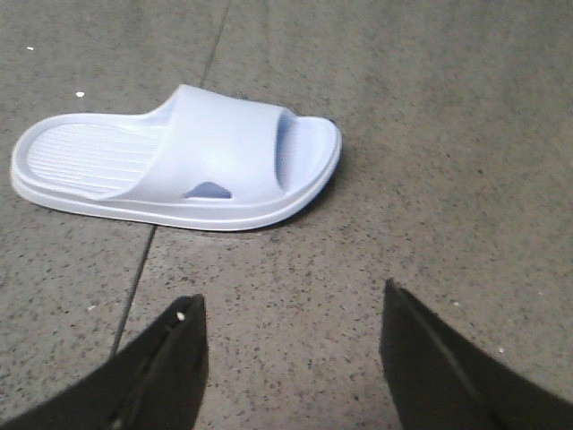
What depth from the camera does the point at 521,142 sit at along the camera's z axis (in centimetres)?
35.9

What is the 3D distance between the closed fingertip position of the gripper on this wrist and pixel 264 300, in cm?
15.9

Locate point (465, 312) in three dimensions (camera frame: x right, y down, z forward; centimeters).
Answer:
(10.9, 6.4, 26.6)

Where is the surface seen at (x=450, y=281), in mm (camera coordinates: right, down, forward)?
(105, 49, 279)

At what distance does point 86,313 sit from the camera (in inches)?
10.55

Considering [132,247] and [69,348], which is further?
[132,247]

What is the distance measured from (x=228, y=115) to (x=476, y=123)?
213 millimetres

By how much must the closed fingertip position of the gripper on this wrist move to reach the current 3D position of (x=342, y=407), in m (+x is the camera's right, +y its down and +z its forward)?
(0.028, 0.074, 0.116)

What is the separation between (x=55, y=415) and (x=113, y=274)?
0.763ft

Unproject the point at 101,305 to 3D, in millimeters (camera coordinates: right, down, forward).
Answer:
(-111, 62, 271)

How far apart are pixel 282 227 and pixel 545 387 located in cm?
17.8

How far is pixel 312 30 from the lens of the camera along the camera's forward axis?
0.476 m

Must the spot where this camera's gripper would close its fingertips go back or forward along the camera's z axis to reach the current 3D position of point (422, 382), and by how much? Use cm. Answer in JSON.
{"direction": "back", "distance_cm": 3.0}

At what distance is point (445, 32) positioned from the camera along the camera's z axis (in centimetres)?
46.9

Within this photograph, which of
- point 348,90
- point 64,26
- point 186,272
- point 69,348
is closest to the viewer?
point 69,348

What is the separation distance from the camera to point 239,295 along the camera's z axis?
10.82 inches

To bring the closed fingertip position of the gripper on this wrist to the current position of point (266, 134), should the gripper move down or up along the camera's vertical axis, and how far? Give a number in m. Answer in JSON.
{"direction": "up", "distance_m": 0.080}

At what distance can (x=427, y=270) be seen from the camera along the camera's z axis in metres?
0.284

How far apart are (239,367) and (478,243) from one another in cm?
17.6

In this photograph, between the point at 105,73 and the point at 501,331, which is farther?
the point at 105,73

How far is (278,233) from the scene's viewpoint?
12.00 inches

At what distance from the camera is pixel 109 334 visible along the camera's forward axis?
0.259 m

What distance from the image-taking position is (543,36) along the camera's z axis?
46.4cm

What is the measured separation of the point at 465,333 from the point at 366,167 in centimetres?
14.0

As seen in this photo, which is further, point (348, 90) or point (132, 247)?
point (348, 90)

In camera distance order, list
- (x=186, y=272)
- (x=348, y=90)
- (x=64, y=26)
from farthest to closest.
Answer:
1. (x=64, y=26)
2. (x=348, y=90)
3. (x=186, y=272)

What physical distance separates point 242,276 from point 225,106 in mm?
119
